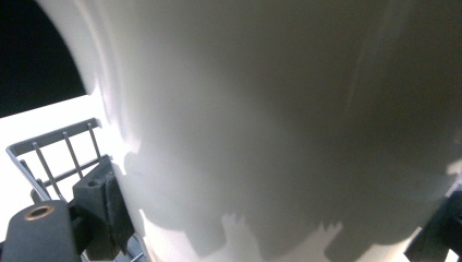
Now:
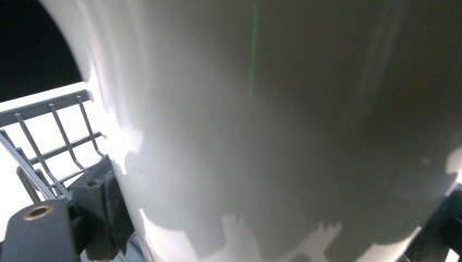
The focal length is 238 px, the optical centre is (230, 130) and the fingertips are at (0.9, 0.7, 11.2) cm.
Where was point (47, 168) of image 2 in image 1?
[58, 189]
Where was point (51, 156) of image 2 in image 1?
[62, 179]
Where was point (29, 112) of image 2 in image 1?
[45, 141]
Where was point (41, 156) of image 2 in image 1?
[53, 179]
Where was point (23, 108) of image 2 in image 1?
[39, 138]
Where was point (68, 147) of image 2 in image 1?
[77, 170]
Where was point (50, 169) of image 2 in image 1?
[61, 191]
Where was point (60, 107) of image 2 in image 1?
[72, 134]
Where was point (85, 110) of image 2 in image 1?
[95, 136]
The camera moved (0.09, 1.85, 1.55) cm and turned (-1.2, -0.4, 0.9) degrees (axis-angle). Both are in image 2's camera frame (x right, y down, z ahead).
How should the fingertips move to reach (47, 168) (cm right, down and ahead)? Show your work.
In image 1: (58, 189)
Lens distortion: small
Without the rotation = (58, 189) rotated by (1.2, 0.4, -0.9) degrees = (62, 186)
Shift in y = 186 - 168 = 18 px
Pixels from centre = 186 - 130 = 56 px
Depth = (focal length * move down - pixels from centre * move ahead) / shift = (238 * 1.85 - 56 * 1.55) / 18 = (440.3 - 86.8) / 18 = 353.5 / 18 = 19.6 cm
Right of the camera ~ -15.3 cm
Down from the camera ~ 3.2 cm
Offset = (right, down, depth) - fingertips = (-15.3, 3.2, 19.6) - (0.9, 0.7, 11.2) = (-16.2, 2.5, 8.4) cm
Between the fingers? no
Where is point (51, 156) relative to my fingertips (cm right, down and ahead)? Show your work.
In image 1: (62, 179)
Lens distortion: small
Without the rotation = (62, 179) rotated by (1.2, 0.4, -0.9) degrees = (66, 176)
Shift in y = 176 - 156 = 20 px
Pixels from centre = 176 - 130 = 46 px
Depth = (focal length * move down - pixels from centre * move ahead) / shift = (238 * 1.85 - 46 * 1.55) / 20 = (440.3 - 71.3) / 20 = 369 / 20 = 18.4 cm
Right of the camera ~ -14.0 cm
Down from the camera ~ 2.0 cm
Offset = (right, down, depth) - fingertips = (-14.0, 2.0, 18.4) - (0.9, 0.7, 11.2) = (-14.9, 1.3, 7.2) cm
Between the fingers? no
